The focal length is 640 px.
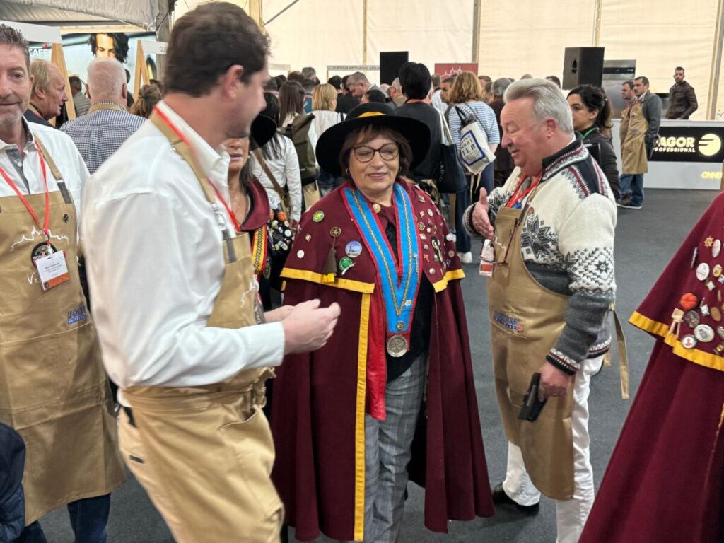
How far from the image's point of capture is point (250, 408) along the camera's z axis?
4.66ft

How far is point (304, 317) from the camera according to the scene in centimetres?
133

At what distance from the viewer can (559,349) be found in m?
1.92

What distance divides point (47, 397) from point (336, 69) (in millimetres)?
12698

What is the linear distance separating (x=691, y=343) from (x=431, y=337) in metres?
0.81

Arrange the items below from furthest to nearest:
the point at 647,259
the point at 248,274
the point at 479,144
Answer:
the point at 647,259
the point at 479,144
the point at 248,274

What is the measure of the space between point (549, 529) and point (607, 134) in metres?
2.27

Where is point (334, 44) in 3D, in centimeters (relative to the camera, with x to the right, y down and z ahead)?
(-66, -534, 1512)

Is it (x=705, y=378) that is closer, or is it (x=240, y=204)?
(x=705, y=378)

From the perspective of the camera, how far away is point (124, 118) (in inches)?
122

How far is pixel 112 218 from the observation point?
1.12 meters

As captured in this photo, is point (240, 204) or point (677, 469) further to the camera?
point (240, 204)

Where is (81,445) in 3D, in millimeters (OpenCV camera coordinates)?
(-897, 558, 2055)

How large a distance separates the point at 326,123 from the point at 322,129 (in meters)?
0.07

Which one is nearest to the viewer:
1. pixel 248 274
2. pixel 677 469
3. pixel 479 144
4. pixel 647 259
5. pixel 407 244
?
pixel 248 274

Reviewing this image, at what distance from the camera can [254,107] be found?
4.21ft

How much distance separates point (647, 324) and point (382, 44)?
46.7 feet

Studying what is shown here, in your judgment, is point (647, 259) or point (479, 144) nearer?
point (479, 144)

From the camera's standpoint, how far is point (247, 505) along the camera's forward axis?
1342mm

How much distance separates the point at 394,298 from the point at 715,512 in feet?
3.42

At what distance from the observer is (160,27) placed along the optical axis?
35.2ft

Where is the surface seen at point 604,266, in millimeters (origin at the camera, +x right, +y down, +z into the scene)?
(707, -15, 1875)

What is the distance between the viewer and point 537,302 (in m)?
2.07
